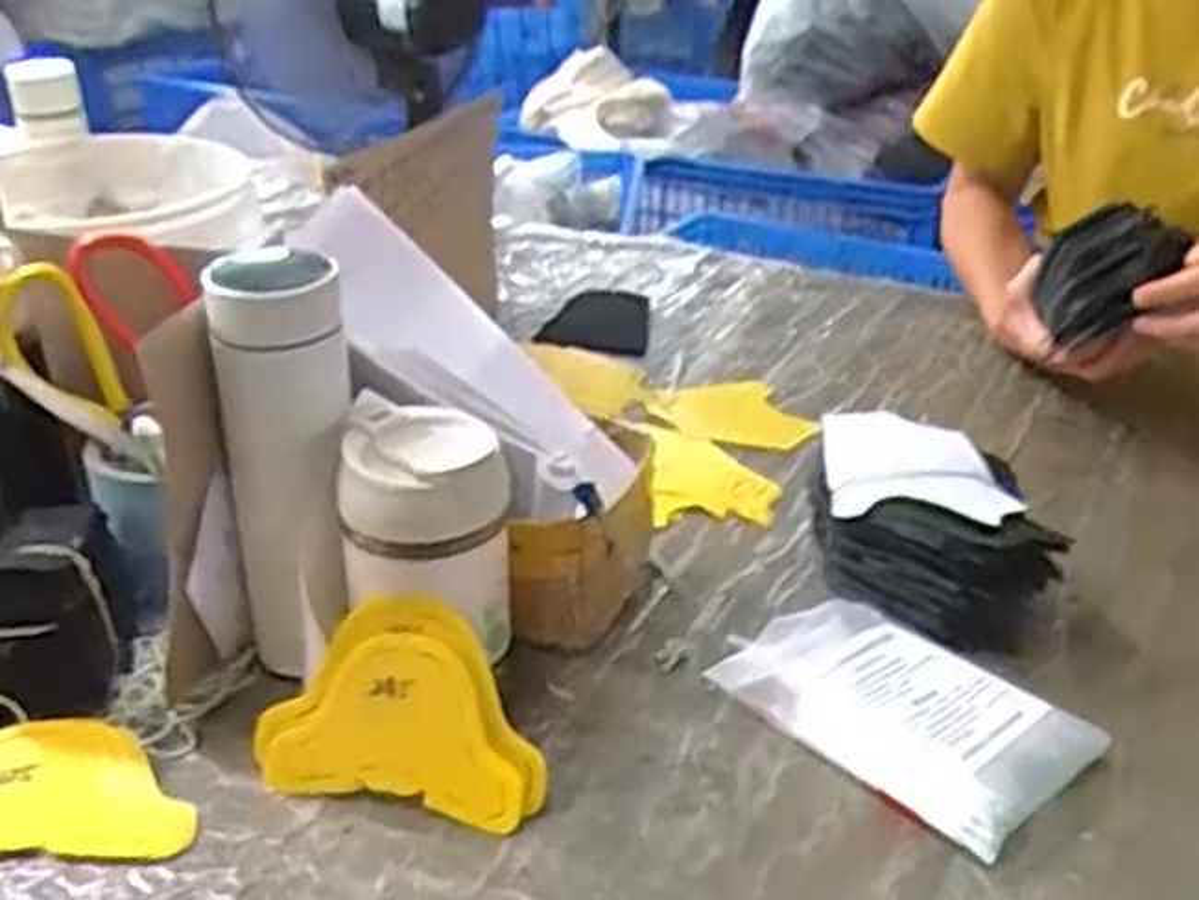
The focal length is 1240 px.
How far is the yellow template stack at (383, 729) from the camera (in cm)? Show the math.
Edges: (254, 757), (545, 757)
Actual size: about 14.1 cm
Size in pixels = 545 - 254 = 291 px
Distance from the camera = focal length * actual size / size in pixels = 1240 * 14.1 / 291 = 60.1 cm
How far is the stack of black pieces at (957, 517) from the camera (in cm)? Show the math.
Edges: (818, 460), (1060, 579)
Actual size: about 16.3 cm
Size in pixels = sqrt((1060 - 818)^2 + (579 - 460)^2) = 270 px
Distance from the camera = focal length * actual size / size in pixels = 1240 * 16.3 / 270 = 74.9 cm
